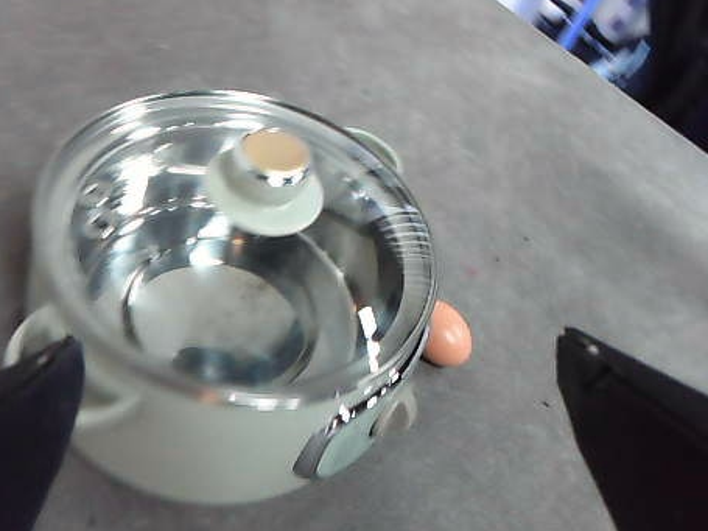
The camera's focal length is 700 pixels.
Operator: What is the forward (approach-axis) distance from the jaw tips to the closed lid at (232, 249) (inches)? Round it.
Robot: 15 in
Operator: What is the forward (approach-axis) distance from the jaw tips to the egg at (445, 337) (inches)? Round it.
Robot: 14 in
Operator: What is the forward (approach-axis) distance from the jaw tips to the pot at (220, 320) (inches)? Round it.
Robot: 13 in
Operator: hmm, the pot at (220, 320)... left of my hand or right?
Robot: left
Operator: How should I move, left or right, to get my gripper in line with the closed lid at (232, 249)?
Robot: left
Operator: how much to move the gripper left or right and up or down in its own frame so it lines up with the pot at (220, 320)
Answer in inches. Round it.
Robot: left: 3 in, down: 7 in
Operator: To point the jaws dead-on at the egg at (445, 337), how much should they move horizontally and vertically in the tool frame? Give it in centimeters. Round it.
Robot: right: 10 cm, down: 21 cm
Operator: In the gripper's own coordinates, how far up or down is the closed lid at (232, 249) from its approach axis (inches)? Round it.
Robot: down: 6 in
